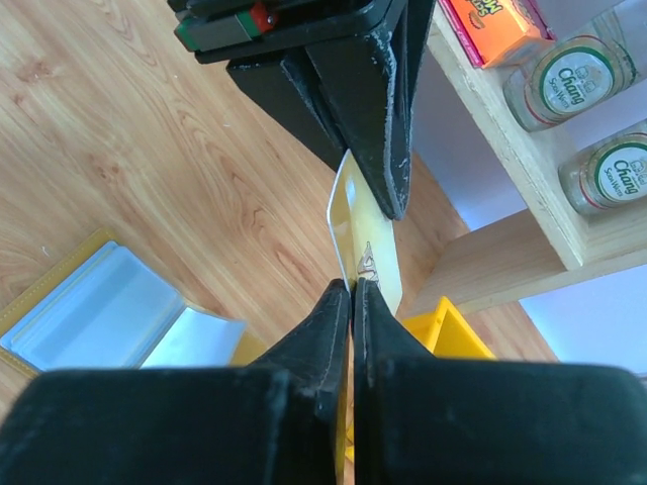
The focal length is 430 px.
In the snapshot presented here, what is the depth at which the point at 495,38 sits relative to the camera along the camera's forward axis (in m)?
0.35

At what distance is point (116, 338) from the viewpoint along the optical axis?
301mm

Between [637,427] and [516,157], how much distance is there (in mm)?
363

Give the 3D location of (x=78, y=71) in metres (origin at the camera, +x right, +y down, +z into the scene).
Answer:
(-0.200, -0.140, 0.364)

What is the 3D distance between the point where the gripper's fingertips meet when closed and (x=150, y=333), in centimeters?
21.5

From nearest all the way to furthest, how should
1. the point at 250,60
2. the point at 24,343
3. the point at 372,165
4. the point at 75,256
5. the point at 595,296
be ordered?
the point at 250,60
the point at 372,165
the point at 24,343
the point at 75,256
the point at 595,296

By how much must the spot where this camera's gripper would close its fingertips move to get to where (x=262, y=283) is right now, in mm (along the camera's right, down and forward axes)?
(-59, 21, 258)

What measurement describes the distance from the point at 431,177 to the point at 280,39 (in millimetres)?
611

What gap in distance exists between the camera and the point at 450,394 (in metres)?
0.03

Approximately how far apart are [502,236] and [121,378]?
1.804ft

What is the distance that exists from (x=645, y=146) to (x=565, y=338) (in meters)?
0.50

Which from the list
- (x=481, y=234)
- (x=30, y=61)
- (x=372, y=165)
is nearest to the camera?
(x=372, y=165)

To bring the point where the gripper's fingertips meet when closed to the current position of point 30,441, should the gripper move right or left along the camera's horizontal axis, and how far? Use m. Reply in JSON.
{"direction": "left", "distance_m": 0.024}

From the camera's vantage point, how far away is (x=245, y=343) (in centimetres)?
36.1

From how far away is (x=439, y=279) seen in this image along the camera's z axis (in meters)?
0.55

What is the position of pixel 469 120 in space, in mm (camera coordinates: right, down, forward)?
(217, -181, 629)

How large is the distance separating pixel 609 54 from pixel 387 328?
1.135 feet

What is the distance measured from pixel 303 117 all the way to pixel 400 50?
1.38 inches

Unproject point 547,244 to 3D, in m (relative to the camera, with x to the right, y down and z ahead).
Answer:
(0.233, 0.002, 0.437)

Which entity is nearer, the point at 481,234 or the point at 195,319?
the point at 195,319

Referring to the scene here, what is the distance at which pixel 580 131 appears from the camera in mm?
546

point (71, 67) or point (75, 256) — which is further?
point (71, 67)

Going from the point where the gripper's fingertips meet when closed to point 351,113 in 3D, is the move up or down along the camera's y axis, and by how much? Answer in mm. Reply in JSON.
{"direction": "up", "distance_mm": 54}

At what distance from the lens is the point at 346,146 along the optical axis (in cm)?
14.1

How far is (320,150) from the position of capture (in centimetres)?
14.4

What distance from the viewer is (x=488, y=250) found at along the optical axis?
523mm

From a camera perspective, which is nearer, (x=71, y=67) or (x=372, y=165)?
(x=372, y=165)
